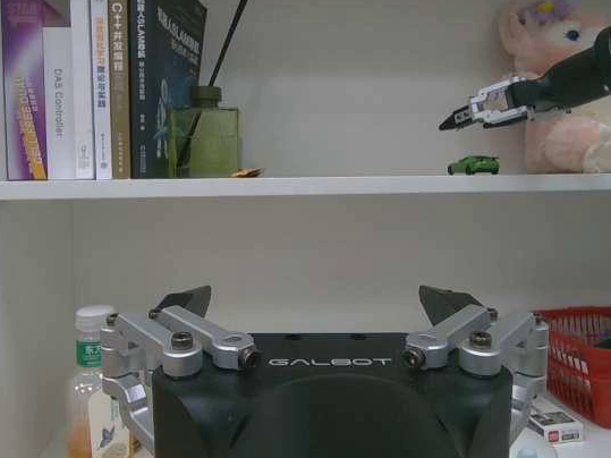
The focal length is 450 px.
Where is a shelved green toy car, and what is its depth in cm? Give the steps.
Pixel: (473, 164)
Opposite edges: (448, 165), (499, 165)
Span in pixels = 499 - 448 = 51 px
Real span ≈ 6.8 cm
Distance from the camera = focal length · real span / span in pixels = 450 · 6.8 / 51 = 60.0 cm
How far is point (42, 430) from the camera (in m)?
0.559
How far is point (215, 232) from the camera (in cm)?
69.4
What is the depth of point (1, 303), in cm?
47.3
